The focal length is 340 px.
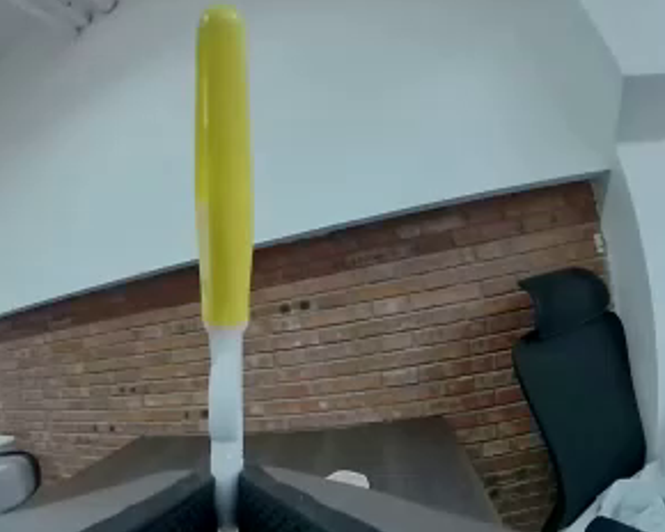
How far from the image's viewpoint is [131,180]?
1.14 metres

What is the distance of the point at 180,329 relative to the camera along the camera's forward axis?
1217mm

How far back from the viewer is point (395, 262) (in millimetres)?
1166

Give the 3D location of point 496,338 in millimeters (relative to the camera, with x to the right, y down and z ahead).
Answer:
(535, 222, 1114)

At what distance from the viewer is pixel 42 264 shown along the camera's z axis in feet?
3.82

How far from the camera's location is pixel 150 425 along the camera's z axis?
3.913 ft

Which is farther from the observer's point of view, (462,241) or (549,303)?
(462,241)

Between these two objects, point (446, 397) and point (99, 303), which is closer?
point (446, 397)

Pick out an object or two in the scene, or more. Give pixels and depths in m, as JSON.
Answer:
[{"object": "long yellow plastic brush", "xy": [221, 175], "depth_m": 0.087}]

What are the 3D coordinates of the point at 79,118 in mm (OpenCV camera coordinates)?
(-1057, -684, 1196)

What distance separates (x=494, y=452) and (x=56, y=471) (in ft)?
6.51

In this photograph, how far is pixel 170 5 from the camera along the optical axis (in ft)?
3.92

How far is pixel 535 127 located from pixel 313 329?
37.34 inches

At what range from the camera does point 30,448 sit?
1245 mm

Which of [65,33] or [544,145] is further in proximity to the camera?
[65,33]

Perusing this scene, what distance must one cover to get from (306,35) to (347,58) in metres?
0.18

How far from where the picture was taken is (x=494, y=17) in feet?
3.45

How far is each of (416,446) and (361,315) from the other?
1.441 feet
